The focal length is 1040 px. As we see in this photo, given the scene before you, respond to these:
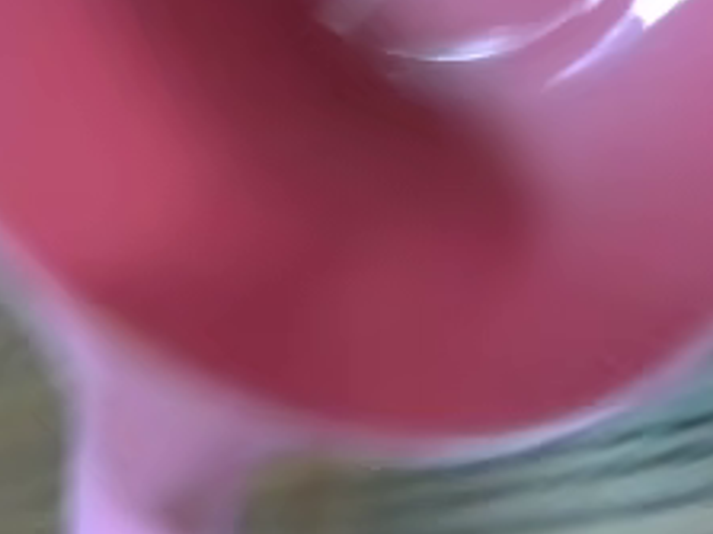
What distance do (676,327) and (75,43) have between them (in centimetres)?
6.1

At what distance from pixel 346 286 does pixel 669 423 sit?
37 mm

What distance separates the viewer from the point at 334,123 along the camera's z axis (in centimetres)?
9.7

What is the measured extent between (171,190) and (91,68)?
0.044 feet

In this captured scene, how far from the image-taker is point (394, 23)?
9.2 centimetres

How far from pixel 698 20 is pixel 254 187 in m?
0.043

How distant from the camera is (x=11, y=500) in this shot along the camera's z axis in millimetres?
187

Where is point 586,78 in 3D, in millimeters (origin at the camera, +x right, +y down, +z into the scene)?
(20, -16, 87)

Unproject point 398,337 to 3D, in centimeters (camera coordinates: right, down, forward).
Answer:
(0.4, 0.7, 9.7)

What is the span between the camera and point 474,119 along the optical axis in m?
0.094

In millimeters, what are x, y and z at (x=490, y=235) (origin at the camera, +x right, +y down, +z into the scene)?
(13, -3, 96)

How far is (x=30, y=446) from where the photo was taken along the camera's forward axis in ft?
0.567

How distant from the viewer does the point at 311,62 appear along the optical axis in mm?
96

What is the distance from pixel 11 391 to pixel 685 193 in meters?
0.116

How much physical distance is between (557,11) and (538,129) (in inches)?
0.44

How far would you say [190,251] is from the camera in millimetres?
99

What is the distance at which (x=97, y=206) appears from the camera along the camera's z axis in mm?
99

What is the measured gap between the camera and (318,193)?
3.87 inches
